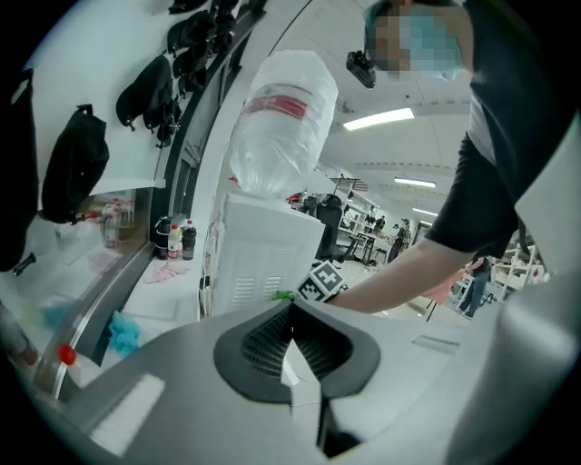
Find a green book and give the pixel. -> Green book not visible.
